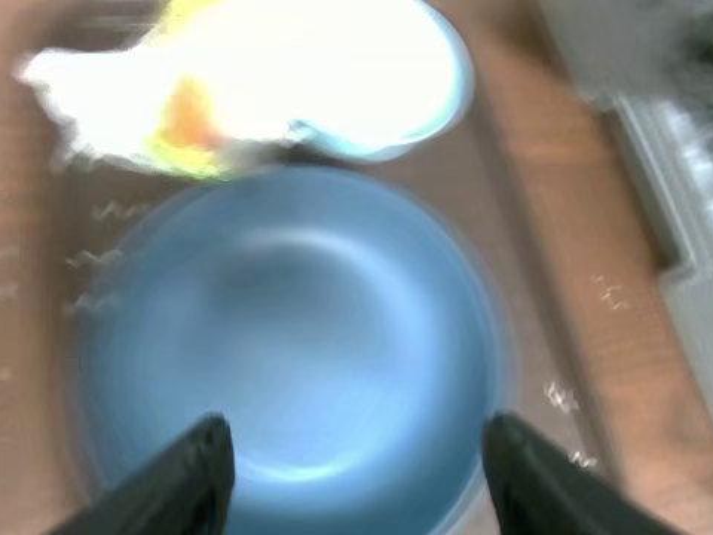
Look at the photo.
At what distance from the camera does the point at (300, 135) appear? 32.2 centimetres.
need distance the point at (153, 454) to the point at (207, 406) 3.4 centimetres.
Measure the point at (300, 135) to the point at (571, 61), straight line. 25.6 centimetres.
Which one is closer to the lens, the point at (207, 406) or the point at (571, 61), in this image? The point at (207, 406).
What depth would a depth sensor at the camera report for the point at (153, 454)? 24.6 centimetres.
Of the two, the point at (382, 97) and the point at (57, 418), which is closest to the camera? The point at (57, 418).
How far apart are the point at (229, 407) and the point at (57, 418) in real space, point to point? 8.5 centimetres.
